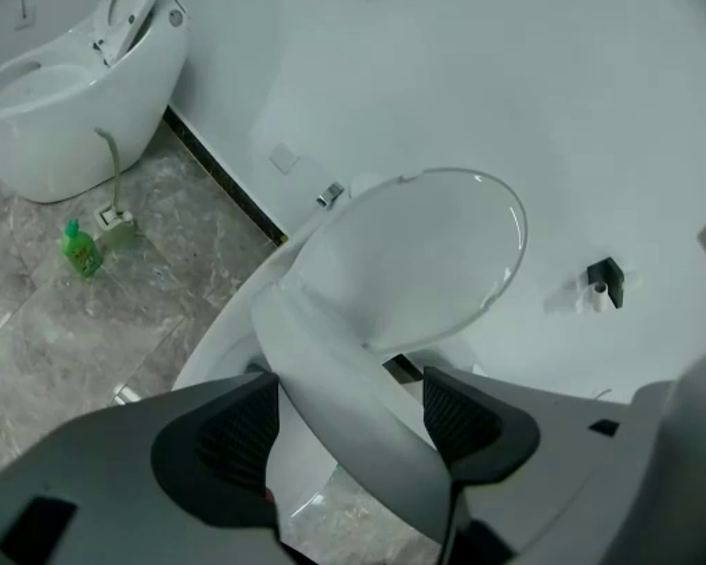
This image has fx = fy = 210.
* **the spot at (x=359, y=284) depth estimate:** 0.40 m
* **the spot at (x=460, y=225) z distance from camera:** 0.30 m
* **the spot at (x=248, y=161) behind the spot at (x=512, y=136) (depth):** 0.30 m
